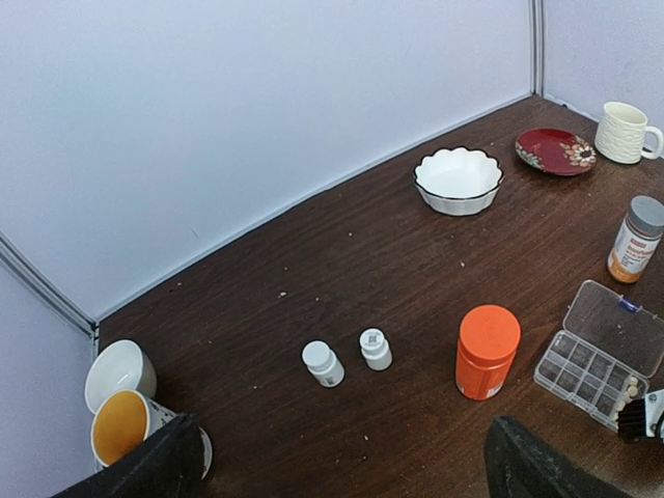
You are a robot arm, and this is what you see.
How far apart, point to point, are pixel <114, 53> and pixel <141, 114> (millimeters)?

107 mm

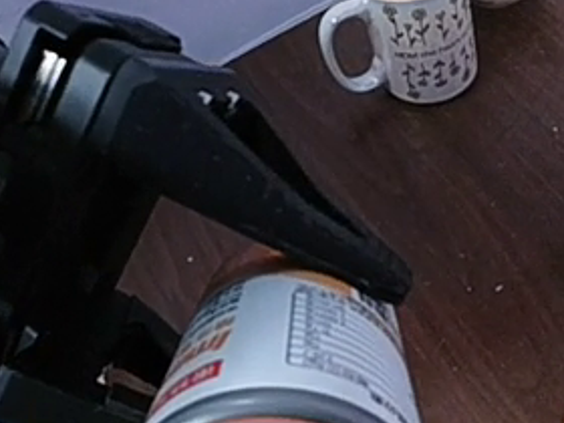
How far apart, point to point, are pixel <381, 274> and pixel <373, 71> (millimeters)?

449 mm

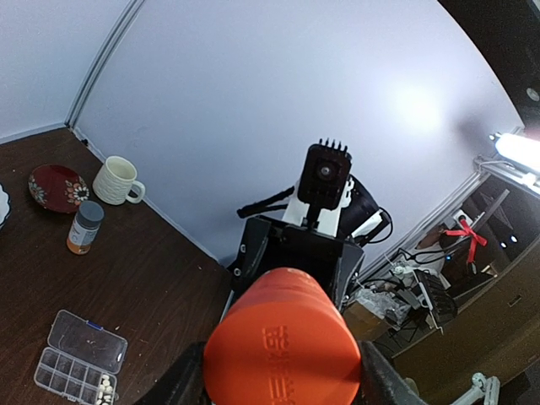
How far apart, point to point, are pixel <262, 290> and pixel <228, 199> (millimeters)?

701 mm

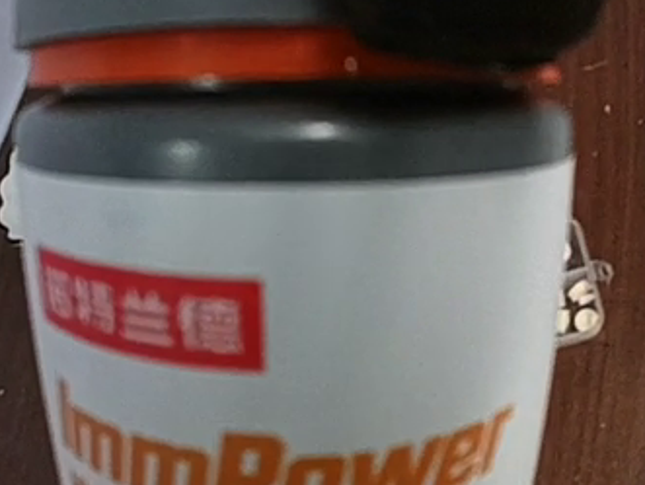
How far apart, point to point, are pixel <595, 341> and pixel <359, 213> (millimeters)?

303 mm

